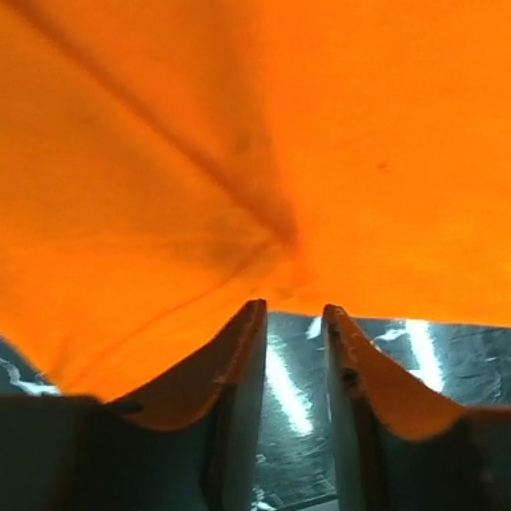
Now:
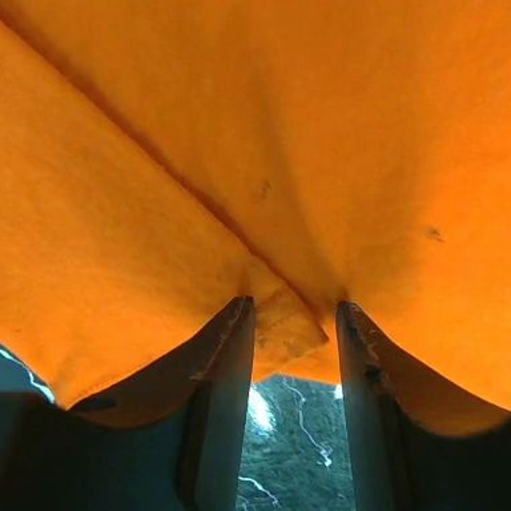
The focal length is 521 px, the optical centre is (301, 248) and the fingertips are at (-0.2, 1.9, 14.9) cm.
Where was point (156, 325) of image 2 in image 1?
[153, 285]
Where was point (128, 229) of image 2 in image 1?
[124, 191]
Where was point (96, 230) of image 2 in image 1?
[94, 197]
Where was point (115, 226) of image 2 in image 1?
[112, 190]
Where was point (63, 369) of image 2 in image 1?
[62, 350]
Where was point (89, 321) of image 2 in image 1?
[87, 293]
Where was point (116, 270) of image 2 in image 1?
[113, 234]
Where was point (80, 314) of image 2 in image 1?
[78, 287]
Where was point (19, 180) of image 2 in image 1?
[19, 156]
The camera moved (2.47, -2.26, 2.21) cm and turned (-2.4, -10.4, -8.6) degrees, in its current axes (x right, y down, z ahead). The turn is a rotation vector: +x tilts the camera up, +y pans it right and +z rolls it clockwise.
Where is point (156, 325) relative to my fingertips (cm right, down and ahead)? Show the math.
Same point in image 1: (153, 285)
Lens distortion: small
Corrected for the turn = (153, 285) rotated by (2.4, 10.4, 8.6) degrees = (249, 247)
Disparity in x = 249 - 156 = 93 px
Pixels from centre = 249 - 301 = -52 px
Depth = (focal length * move right - pixels from centre * move ahead) / disparity = (521 * 2.47 - (-52) * 2.21) / 93 = (1286.87 - (-114.92)) / 93 = 1401.79 / 93 = 15.1 cm
Right of the camera = (x - centre x) * depth / focal length = (156 - 301) * 15.1 / 521 = -4.2 cm
Down from the camera = (y - centre y) * depth / focal length = (325 - 248) * 15.1 / 521 = 2.2 cm
From the fingertips = (right, down, depth) - fingertips = (-4.2, 2.2, 15.1) - (-0.2, 1.9, 14.9) = (-4.0, 0.3, 0.2) cm
Between the fingers? maybe
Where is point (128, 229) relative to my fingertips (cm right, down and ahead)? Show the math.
Same point in image 1: (124, 191)
Lens distortion: small
Corrected for the turn = (124, 191) rotated by (2.4, 10.4, 8.6) degrees = (235, 154)
Disparity in x = 235 - 128 = 107 px
Pixels from centre = 235 - 301 = -66 px
Depth = (focal length * move right - pixels from centre * move ahead) / disparity = (521 * 2.47 - (-66) * 2.21) / 107 = (1286.87 - (-145.86)) / 107 = 1432.73 / 107 = 13.4 cm
Right of the camera = (x - centre x) * depth / focal length = (128 - 301) * 13.4 / 521 = -4.4 cm
Down from the camera = (y - centre y) * depth / focal length = (229 - 248) * 13.4 / 521 = -0.5 cm
From the fingertips = (right, down, depth) - fingertips = (-4.4, -0.5, 13.4) - (-0.2, 1.9, 14.9) = (-4.2, -2.4, -1.5) cm
Between the fingers? no
